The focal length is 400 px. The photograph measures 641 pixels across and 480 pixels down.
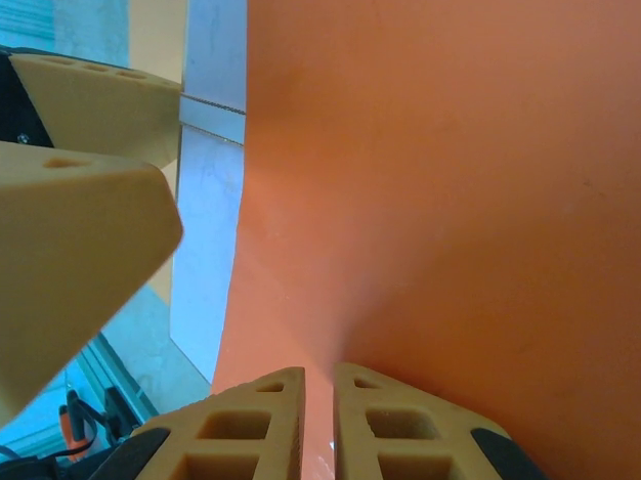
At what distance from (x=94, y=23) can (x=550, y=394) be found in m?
0.452

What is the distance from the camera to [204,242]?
0.439 ft

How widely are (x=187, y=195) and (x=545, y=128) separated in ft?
0.361

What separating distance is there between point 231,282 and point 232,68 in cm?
6.3

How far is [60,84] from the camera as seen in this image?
0.440ft

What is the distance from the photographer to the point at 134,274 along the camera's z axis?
6.5cm

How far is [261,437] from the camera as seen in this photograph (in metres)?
0.071

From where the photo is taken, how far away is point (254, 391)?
7.7cm

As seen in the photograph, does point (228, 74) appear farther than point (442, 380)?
Yes

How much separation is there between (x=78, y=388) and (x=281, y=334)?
1.980ft

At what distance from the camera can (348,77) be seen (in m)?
0.085

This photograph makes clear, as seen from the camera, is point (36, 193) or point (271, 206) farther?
point (271, 206)

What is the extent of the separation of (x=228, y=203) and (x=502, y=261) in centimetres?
8.0

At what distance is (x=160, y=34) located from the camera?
0.920ft

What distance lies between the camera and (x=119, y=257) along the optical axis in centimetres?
6.2

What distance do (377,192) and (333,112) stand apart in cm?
2.1

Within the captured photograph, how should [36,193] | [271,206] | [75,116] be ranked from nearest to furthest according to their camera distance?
[36,193]
[271,206]
[75,116]

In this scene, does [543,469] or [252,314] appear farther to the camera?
[252,314]

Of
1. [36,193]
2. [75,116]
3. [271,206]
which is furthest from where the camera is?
[75,116]

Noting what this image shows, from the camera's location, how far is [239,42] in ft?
0.354

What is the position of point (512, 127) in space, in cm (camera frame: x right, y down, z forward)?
(3.1, -1.8, 6.4)

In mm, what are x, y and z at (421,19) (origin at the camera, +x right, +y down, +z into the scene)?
(18, -40, 72)

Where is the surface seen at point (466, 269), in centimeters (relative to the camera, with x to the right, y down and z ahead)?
(2.6, 0.5, 7.3)
